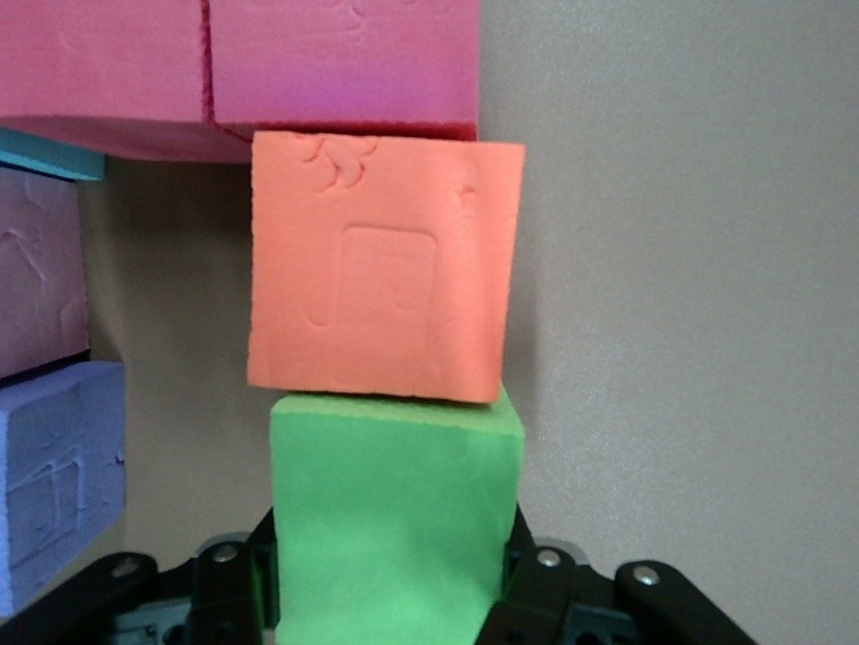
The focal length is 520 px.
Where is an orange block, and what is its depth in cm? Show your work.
Position in the image: (385, 234)
Opposite edges: (253, 256), (509, 274)
Size in pixels = √((509 - 253)² + (274 - 256)²) = 257 px
Real size ≈ 5.8 cm
Depth = focal length × real size / size in pixels = 520 × 5.8 / 257 = 11.7 cm
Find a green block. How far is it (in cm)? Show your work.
Position in the image: (395, 491)
Opposite edges: (276, 520), (513, 518)
Size in pixels = √((513 - 276)² + (520 - 518)²) = 237 px
Real size ≈ 5.6 cm
Depth = focal length × real size / size in pixels = 520 × 5.6 / 237 = 12.3 cm
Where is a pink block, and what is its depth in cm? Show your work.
Position in the image: (43, 296)
Opposite edges: (44, 178), (44, 363)
Size in pixels = 363 - 178 = 185 px
Real size ≈ 5.8 cm
Depth = focal length × real size / size in pixels = 520 × 5.8 / 185 = 16.3 cm
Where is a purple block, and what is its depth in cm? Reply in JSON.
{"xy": [61, 417], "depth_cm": 15.3}
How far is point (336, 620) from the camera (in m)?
0.127
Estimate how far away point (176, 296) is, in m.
0.183
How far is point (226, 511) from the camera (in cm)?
19.3
